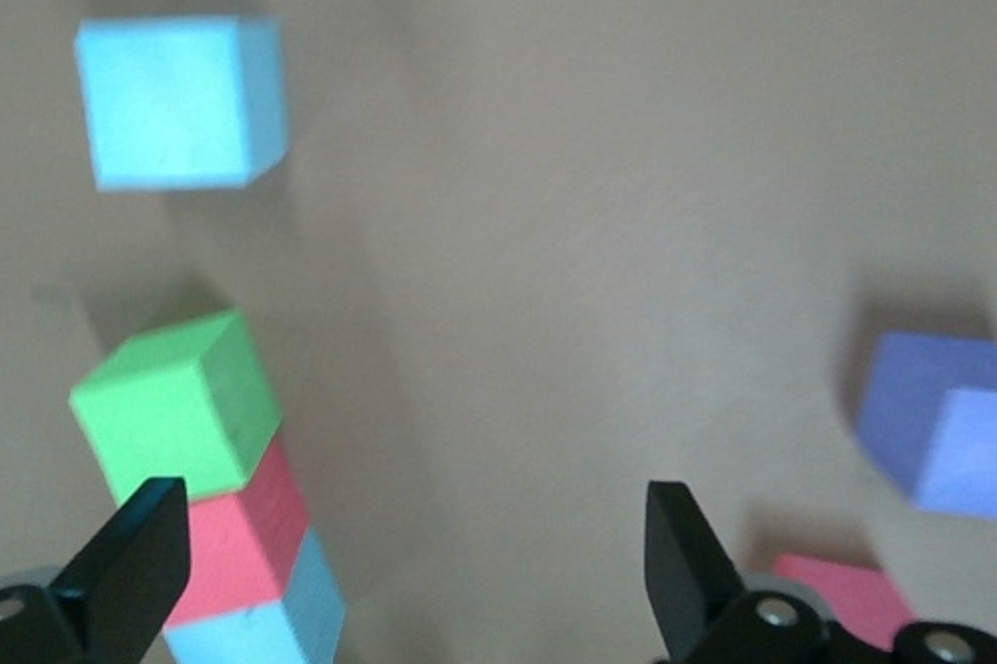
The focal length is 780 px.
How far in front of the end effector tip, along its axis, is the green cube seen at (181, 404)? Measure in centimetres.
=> Close to 16.1 cm.
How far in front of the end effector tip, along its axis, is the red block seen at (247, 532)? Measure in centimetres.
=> Close to 17.3 cm.
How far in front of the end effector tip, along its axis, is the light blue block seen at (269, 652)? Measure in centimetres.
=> Close to 18.3 cm.
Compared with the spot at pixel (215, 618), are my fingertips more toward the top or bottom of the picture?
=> The fingertips are nearer the top of the picture than the spot at pixel (215, 618).
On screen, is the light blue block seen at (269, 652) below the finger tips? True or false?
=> True.
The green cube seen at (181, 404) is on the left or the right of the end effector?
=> Hmm, left.
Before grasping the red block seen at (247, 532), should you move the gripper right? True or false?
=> false
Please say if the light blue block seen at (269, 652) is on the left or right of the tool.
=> Left, judging by the image.
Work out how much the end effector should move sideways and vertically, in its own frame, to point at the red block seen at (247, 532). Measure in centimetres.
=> The alignment correction needed for the red block seen at (247, 532) in the gripper frame is 8.7 cm to the left and 8.7 cm down.
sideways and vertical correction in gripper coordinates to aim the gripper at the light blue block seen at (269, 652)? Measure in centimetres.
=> Go 8.1 cm to the left and 15.1 cm down.
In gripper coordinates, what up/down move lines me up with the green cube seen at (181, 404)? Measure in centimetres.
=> The up/down move of the end effector in its own frame that lines it up with the green cube seen at (181, 404) is 2.5 cm down.
